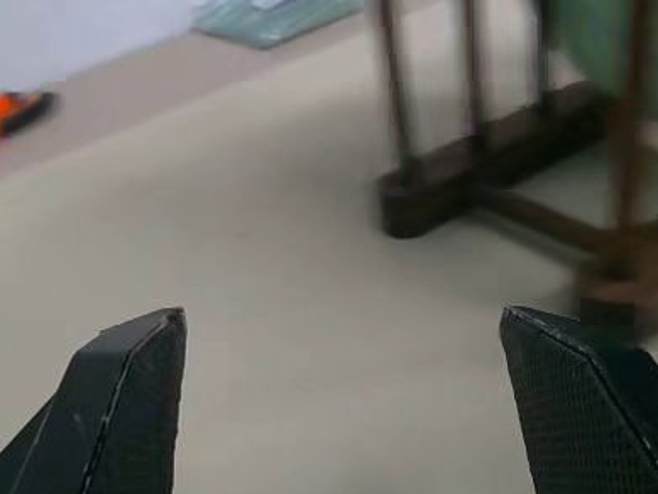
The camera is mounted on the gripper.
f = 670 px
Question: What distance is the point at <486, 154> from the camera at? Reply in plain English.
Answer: About 0.268 meters.

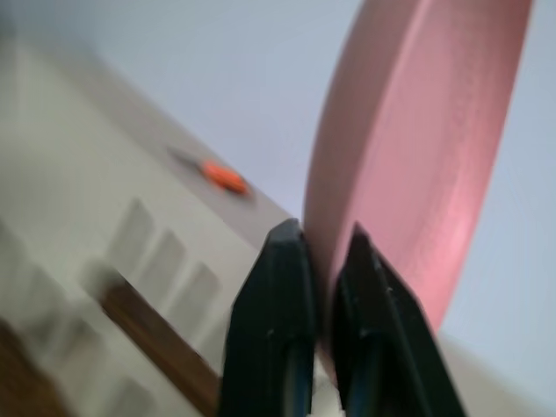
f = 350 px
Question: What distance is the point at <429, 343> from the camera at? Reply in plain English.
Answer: About 0.062 meters.

